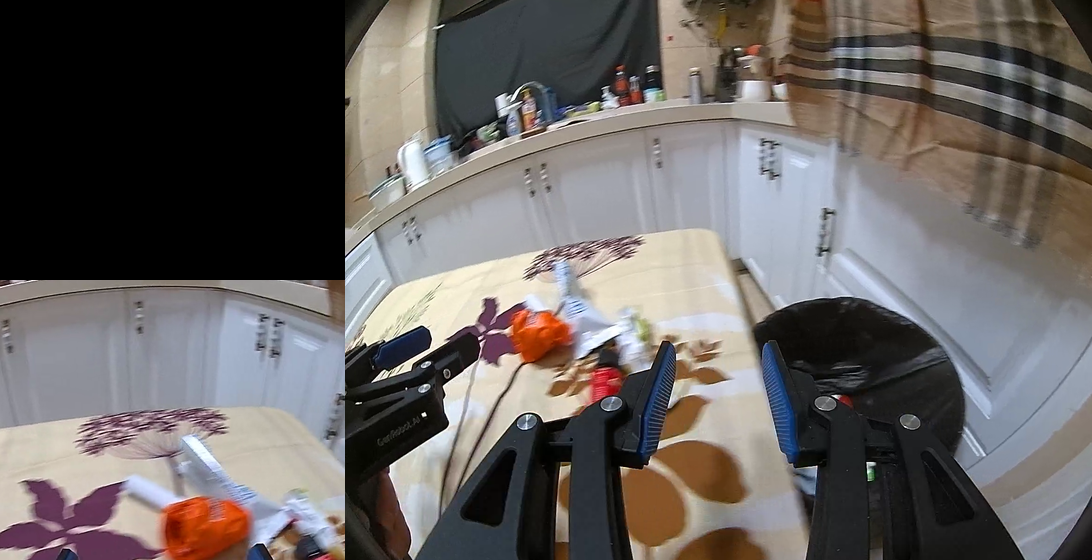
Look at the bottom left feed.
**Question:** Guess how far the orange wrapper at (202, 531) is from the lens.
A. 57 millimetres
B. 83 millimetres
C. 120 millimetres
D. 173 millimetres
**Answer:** D

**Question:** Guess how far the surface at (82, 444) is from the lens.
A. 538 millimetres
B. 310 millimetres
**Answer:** B

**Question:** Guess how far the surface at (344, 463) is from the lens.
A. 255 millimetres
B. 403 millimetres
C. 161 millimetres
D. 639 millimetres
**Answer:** D

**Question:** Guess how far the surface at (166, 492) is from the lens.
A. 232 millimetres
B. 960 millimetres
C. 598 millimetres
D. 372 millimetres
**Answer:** A

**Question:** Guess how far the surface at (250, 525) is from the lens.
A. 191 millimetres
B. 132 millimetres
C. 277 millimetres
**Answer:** A

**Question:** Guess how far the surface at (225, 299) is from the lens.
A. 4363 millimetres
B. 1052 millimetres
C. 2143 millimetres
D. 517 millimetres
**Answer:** B

